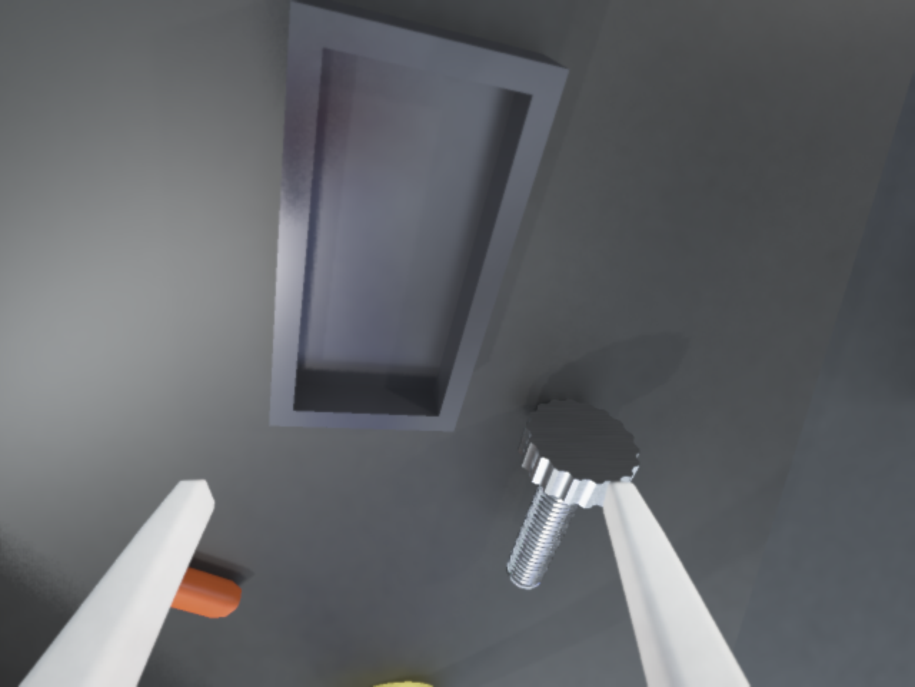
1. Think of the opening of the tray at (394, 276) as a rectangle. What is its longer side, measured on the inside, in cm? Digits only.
11.4
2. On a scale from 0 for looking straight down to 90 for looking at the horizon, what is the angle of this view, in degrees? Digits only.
39
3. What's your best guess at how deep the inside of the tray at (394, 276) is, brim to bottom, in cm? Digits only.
1.4
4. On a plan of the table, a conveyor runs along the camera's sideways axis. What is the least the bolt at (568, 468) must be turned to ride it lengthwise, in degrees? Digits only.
80
